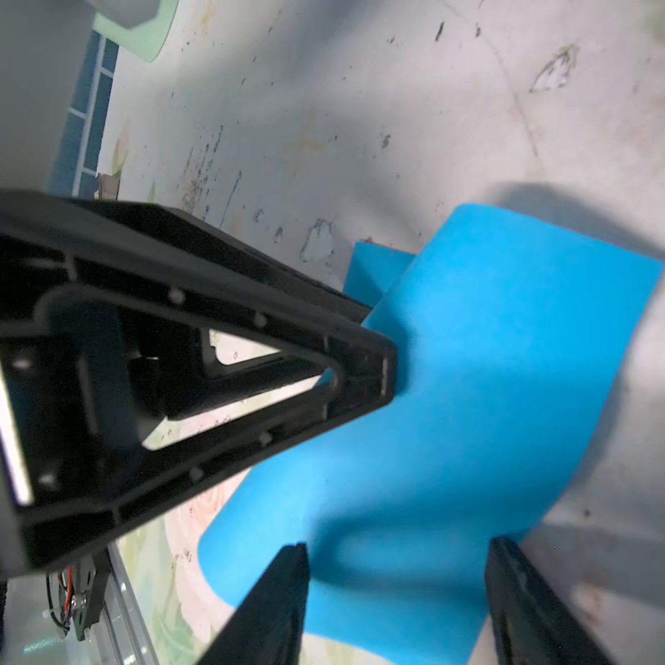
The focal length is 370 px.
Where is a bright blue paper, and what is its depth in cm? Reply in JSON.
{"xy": [510, 315], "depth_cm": 9.2}
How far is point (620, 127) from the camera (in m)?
0.089
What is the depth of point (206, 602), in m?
0.194
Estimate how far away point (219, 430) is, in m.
0.078
